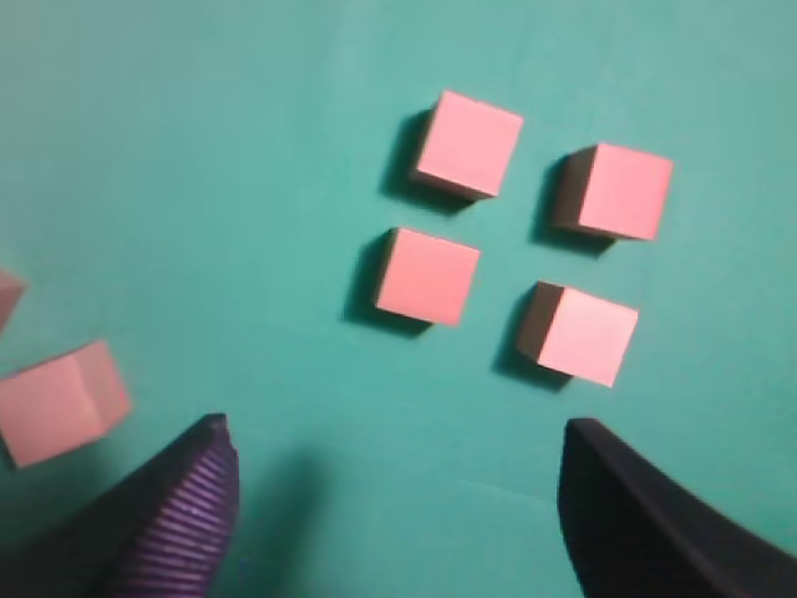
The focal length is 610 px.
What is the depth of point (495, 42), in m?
0.244
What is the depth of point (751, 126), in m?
0.259
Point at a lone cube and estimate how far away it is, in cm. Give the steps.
Location: (60, 400)
Edges: (43, 361), (76, 446)
Size in the image = sqrt((76 - 43)^2 + (446 - 361)^2) = 91 px
True size ≈ 3.1 cm
Distance from the camera = focal length * true size / size in the image = 610 * 3.1 / 91 = 20.8 cm
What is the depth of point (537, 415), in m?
0.251
